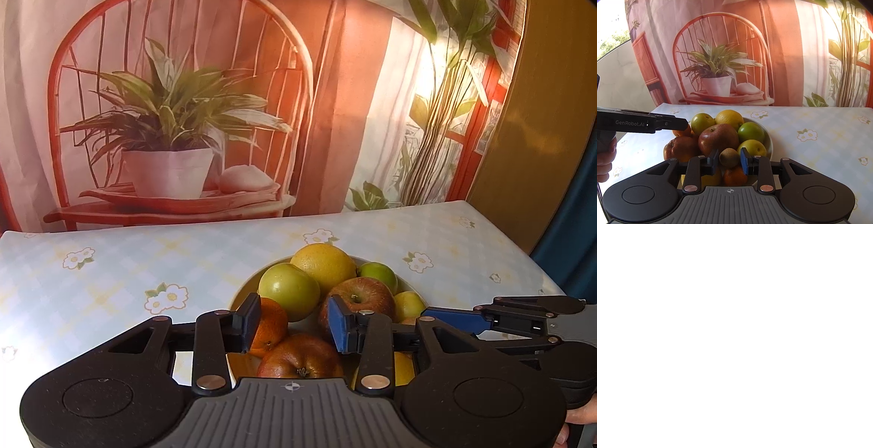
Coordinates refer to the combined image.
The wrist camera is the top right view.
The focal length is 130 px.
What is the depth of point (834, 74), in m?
0.295
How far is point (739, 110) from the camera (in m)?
0.364
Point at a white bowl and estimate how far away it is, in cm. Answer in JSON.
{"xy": [767, 138], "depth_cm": 20.9}
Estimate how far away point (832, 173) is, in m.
0.140
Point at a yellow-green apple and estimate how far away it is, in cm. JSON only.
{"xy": [752, 148], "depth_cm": 17.2}
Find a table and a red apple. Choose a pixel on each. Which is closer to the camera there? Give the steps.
Table: at (804, 120), depth ≈ 26.1 cm
Red apple: at (717, 138), depth ≈ 18.5 cm
Compare the depths: 18.5 < 26.1
Closer: red apple
